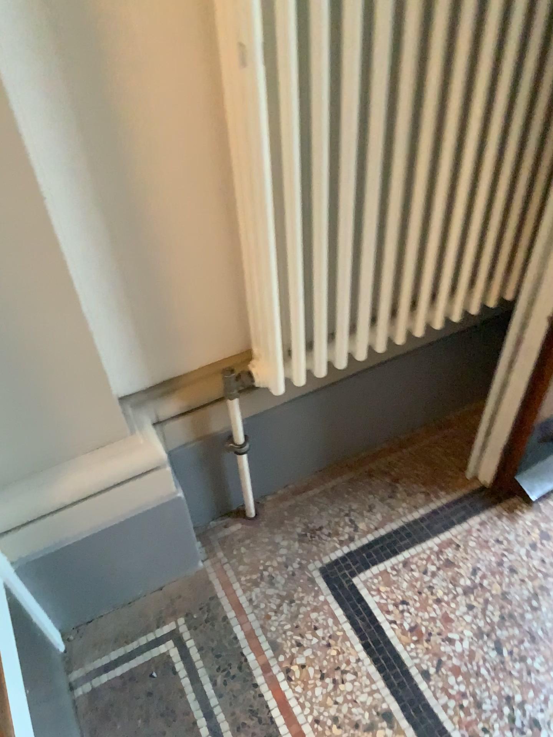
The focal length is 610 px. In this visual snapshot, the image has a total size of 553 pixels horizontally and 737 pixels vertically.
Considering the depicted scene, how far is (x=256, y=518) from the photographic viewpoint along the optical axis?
1.44 metres

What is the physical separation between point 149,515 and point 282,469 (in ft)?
1.28

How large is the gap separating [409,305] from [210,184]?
455 mm

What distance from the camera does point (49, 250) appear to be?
789 millimetres

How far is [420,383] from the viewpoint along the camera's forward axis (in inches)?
59.4

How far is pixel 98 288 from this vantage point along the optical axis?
3.24 feet

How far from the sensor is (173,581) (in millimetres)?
1324

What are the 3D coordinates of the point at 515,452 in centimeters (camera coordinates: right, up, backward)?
(55, -21, -140)

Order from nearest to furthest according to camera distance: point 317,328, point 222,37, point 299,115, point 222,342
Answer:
1. point 222,37
2. point 299,115
3. point 317,328
4. point 222,342

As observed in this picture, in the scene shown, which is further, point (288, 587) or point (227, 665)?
point (288, 587)

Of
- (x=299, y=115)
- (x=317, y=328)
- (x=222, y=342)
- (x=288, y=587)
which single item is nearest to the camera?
(x=299, y=115)

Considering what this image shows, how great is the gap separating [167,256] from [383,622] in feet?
2.79

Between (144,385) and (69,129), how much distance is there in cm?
49

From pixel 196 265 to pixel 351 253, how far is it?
267mm

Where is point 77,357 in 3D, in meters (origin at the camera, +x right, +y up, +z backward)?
(-0.30, 0.01, -0.92)

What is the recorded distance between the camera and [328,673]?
1184mm

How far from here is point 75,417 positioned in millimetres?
998

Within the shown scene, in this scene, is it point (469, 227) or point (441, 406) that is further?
point (441, 406)

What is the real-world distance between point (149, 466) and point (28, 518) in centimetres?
21

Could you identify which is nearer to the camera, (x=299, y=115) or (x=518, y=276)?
(x=299, y=115)

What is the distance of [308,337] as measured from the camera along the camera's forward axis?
3.63 feet

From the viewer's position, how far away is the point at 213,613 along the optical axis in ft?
4.19

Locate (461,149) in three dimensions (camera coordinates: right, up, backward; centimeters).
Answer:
(30, 34, -99)
